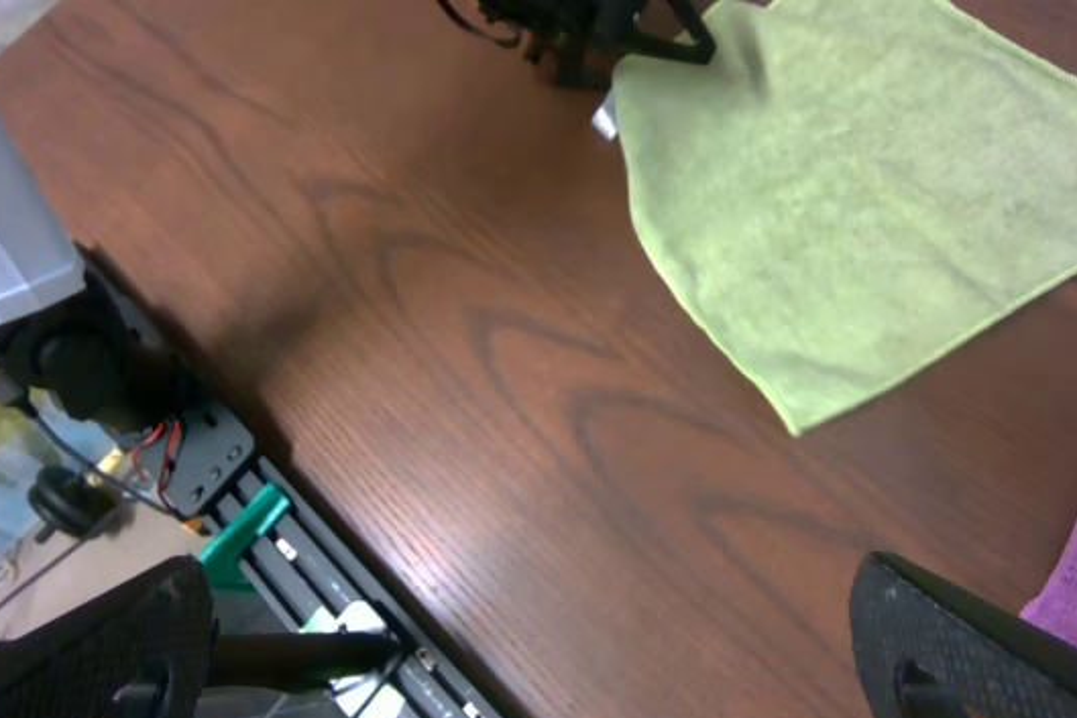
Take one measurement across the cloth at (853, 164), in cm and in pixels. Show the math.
Real span ≈ 29.3 cm
Endpoints: (666, 280), (1032, 55)
Span in the image = √((1032 − 666)² + (280 − 55)²) = 430 px
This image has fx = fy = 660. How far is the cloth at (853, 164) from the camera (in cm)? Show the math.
Depth = focal length × real span / span in the image = 660 × 29.3 / 430 = 45.0 cm
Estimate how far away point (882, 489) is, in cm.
37.4
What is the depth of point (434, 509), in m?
0.43
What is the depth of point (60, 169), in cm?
64.1
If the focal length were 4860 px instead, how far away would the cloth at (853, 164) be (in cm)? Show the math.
Depth = focal length × real span / span in the image = 4860 × 29.3 / 430 = 331.2 cm
